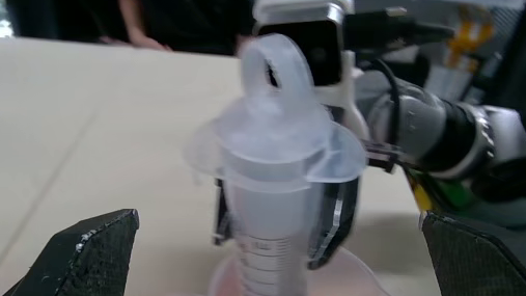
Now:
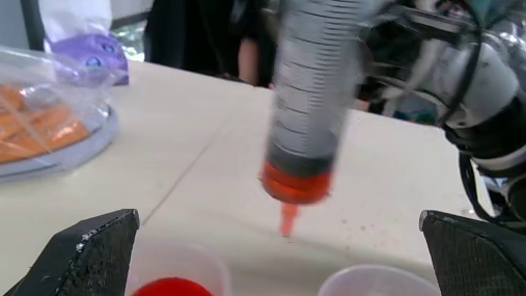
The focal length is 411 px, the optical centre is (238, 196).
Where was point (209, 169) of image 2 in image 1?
[92, 151]
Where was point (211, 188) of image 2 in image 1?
[96, 172]
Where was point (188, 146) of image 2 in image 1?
[64, 128]
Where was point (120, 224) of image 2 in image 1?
on the gripper
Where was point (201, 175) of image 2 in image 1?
[84, 158]
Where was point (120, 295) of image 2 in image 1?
on the gripper
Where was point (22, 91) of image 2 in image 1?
out of view
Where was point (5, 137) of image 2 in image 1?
out of view
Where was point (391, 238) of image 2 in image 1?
hidden
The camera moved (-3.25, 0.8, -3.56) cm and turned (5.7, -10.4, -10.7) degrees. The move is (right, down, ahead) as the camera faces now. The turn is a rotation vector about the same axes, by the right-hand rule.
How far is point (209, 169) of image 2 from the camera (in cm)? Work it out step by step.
Same point in image 1: (92, 151)
Lens distortion: small
Without the rotation = (92, 151) rotated by (-5.7, 10.4, 10.7) degrees = (179, 175)
Shift in x = 179 − 209 = -30 px
Pixels from centre = 179 − 238 = -59 px
Depth = (focal length × move right − pixels from centre × move ahead) ÷ shift = (411 × (-3.25) − (-59) × (-3.56)) ÷ (-30) = (-1335.75 − 210.04) ÷ (-30) = -1545.79 ÷ (-30) = 51.5 cm
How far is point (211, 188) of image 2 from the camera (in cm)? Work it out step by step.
Same point in image 1: (96, 172)
Lens distortion: small
Without the rotation = (96, 172) rotated by (-5.7, 10.4, 10.7) degrees = (178, 195)
Shift in x = 178 − 211 = -33 px
Pixels from centre = 178 − 238 = -60 px
Depth = (focal length × move right − pixels from centre × move ahead) ÷ shift = (411 × (-3.25) − (-60) × (-3.56)) ÷ (-33) = (-1335.75 − 213.6) ÷ (-33) = -1549.35 ÷ (-33) = 46.9 cm
